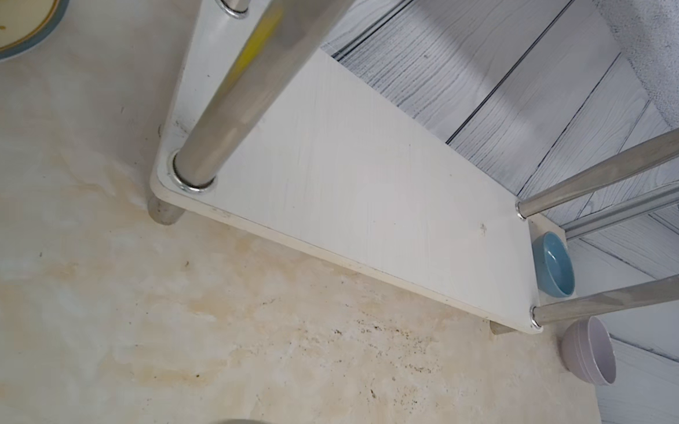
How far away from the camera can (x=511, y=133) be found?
648 mm

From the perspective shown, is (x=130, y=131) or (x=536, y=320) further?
(x=536, y=320)

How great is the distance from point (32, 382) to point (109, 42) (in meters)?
0.24

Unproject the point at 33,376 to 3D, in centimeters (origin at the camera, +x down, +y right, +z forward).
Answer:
(9.1, -17.7, 23.4)

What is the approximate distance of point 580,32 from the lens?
0.50 m

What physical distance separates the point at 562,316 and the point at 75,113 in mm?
537

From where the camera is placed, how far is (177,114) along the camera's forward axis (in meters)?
0.28

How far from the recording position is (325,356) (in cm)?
35.7

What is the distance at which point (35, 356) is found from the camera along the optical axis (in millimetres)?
239

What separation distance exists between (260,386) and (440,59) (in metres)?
0.44

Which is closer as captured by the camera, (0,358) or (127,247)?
(0,358)

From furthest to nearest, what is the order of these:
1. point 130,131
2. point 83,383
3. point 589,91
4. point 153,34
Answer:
1. point 589,91
2. point 153,34
3. point 130,131
4. point 83,383

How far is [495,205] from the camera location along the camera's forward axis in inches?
20.82

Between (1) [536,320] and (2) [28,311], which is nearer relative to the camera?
(2) [28,311]

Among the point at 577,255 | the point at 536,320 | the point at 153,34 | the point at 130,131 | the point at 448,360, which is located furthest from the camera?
the point at 577,255

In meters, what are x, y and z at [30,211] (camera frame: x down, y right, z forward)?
(0.002, -0.194, 0.265)

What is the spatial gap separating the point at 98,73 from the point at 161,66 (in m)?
0.05

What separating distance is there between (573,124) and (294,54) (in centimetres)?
61.2

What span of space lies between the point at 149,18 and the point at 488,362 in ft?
1.73

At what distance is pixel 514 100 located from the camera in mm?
590

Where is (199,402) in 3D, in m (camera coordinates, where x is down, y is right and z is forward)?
(0.131, -0.100, 0.280)

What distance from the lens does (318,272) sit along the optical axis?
384 mm

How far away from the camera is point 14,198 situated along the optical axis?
263mm
